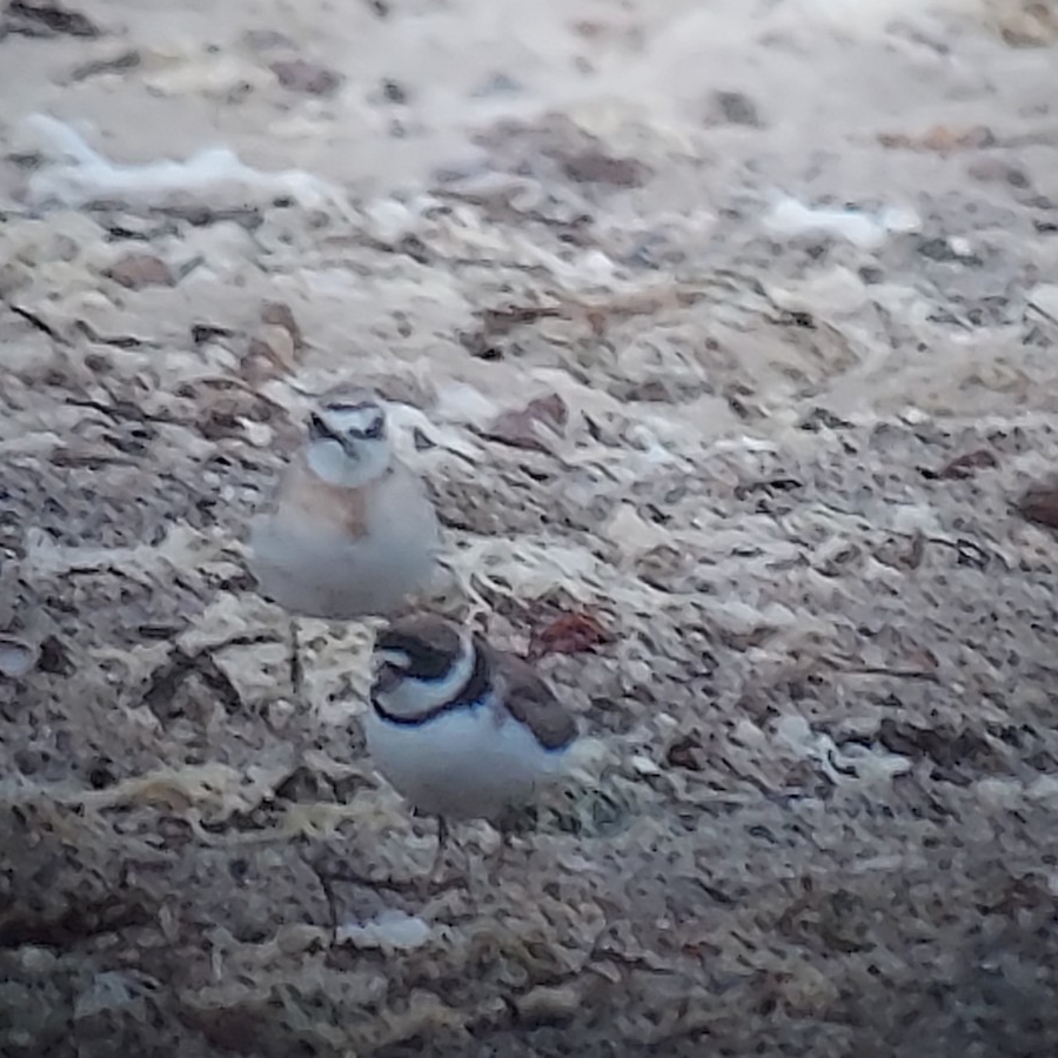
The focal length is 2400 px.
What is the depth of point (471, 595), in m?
1.07
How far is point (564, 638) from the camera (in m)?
1.08
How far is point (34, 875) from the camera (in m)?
1.11
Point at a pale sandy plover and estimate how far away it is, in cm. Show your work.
Position in the image: (347, 520)
Edges: (295, 677), (366, 389)
Span in pixels = sqrt((366 - 295)**2 + (677 - 389)**2) = 297 px
True span ~ 13.0 cm
Depth = focal length * true span / span in pixels = 2400 * 13.0 / 297 = 105.1 cm
